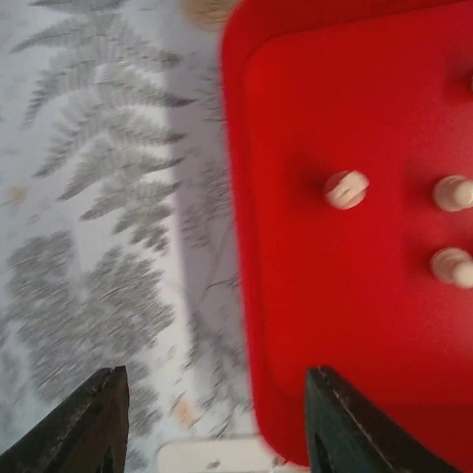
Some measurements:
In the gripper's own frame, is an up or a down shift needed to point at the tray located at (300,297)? down
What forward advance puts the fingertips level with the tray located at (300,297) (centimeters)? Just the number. 11.0
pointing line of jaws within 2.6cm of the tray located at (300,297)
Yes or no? No.
